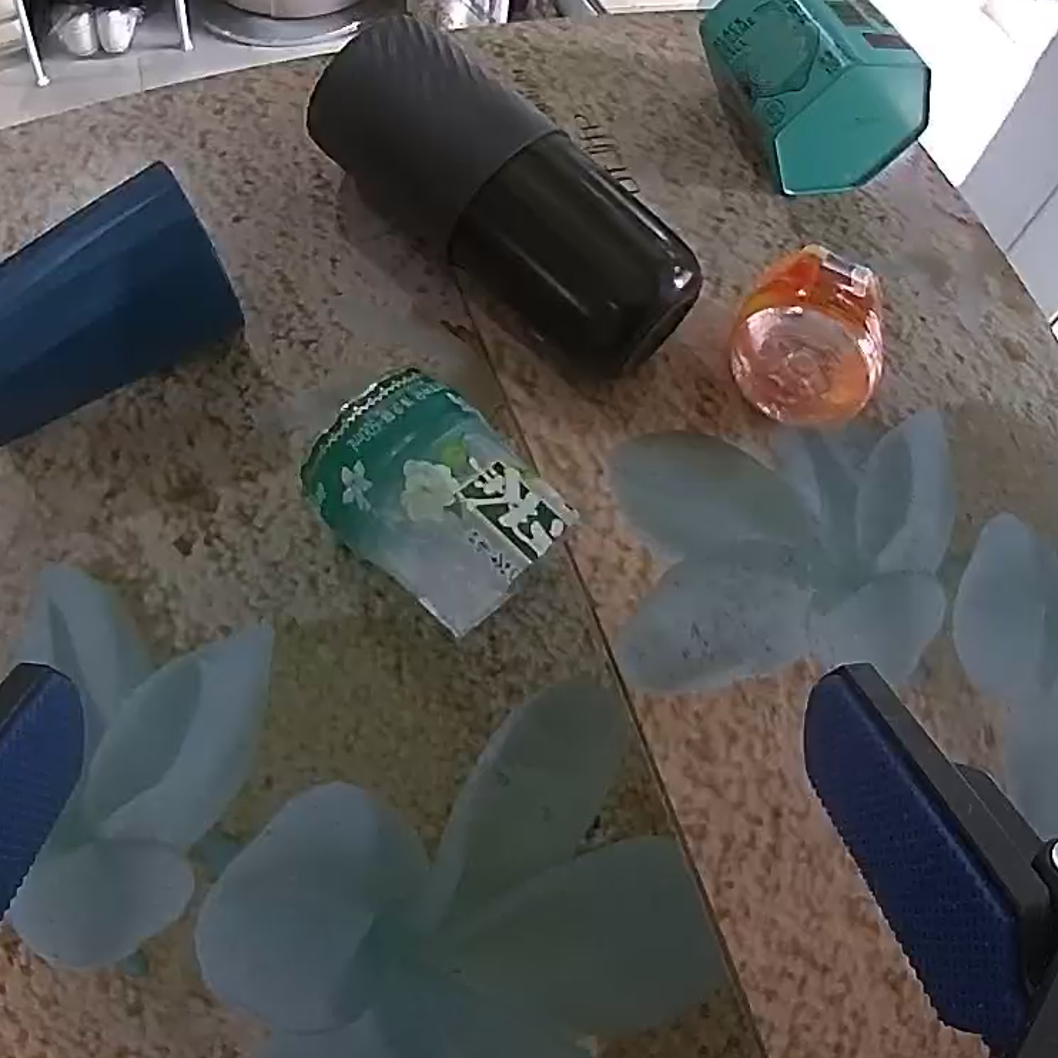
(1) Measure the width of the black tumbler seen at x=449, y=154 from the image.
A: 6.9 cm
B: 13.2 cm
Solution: A
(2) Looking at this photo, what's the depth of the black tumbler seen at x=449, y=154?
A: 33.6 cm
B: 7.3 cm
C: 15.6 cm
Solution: A
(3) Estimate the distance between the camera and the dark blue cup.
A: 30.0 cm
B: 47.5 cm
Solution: A
